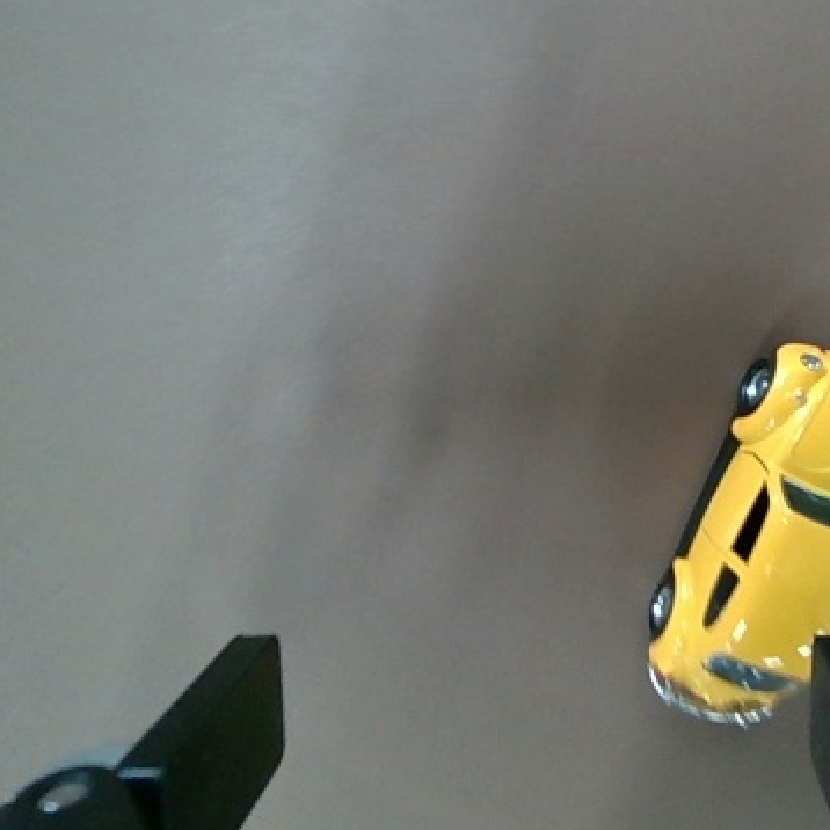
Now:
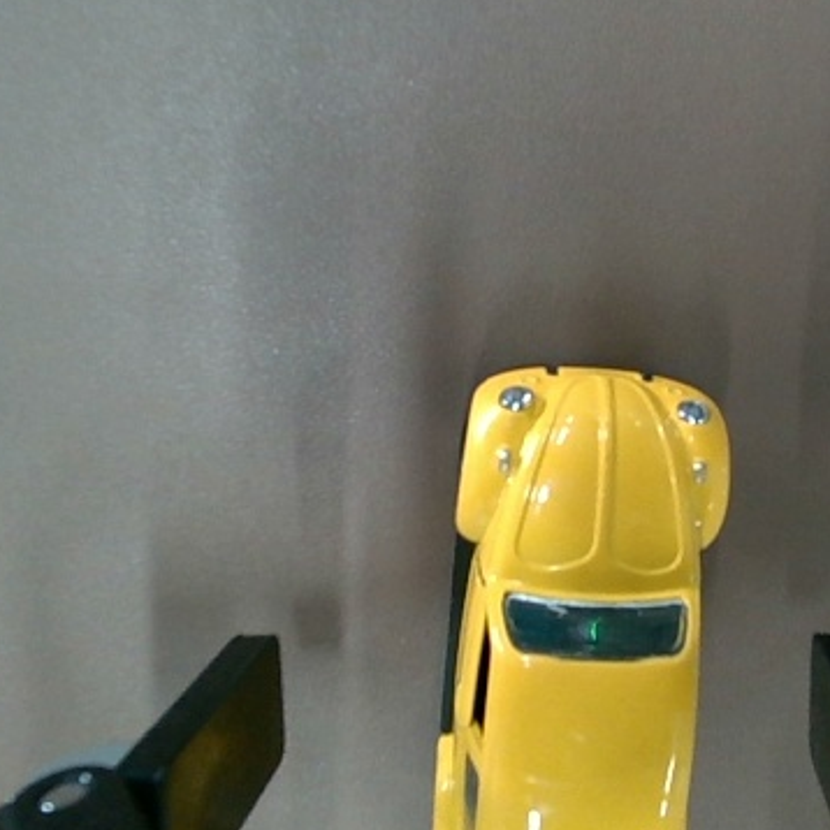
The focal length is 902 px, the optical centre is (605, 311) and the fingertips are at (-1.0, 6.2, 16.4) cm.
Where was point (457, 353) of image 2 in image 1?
[761, 320]
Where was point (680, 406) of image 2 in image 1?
out of view
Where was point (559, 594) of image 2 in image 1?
[810, 485]
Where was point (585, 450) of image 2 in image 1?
out of view
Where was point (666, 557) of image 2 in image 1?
out of view
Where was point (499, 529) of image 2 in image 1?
[782, 438]
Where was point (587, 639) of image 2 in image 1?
[824, 514]
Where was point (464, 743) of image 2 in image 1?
[720, 558]
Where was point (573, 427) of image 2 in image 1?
out of view
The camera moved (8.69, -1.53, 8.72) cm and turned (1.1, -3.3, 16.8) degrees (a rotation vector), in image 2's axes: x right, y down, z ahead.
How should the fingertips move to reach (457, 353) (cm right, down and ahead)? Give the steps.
Same point in image 1: (761, 320)
Lens distortion: small
Without the rotation = (761, 320) rotated by (-1.1, 3.3, -16.8) degrees = (813, 284)
Shift in x = 813 - 457 = 356 px
Pixels from centre = 813 - 605 = 208 px
Depth = (focal length · move right - pixels from centre · move ahead) / shift = (902 · 8.69 - 208 · 8.72) / 356 = (7838.38 - 1813.76) / 356 = 6024.62 / 356 = 16.9 cm
Right of the camera = (x - centre x) · depth / focal length = (457 - 605) · 16.9 / 902 = -2.8 cm
Down from the camera = (y - centre y) · depth / focal length = (353 - 311) · 16.9 / 902 = 0.8 cm
Offset = (right, down, depth) - fingertips = (-2.8, 0.8, 16.9) - (-1.0, 6.2, 16.4) = (-1.8, -5.4, 0.5) cm
Would closing now pinch that exact spot? no
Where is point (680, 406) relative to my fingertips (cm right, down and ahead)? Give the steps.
Same point in image 1: out of view, so can't triangulate
Estimated depth ≈ 15.9 cm
Right of the camera = (x - centre x) · depth / focal length = (680 - 605) · 15.9 / 902 = 1.3 cm
Down from the camera = (y - centre y) · depth / focal length = (406 - 311) · 15.9 / 902 = 1.7 cm
Offset = (right, down, depth) - fingertips = (1.3, 1.7, 15.9) - (-1.0, 6.2, 16.4) = (2.3, -4.5, -0.5) cm
Would closing now pinch that exact spot? no
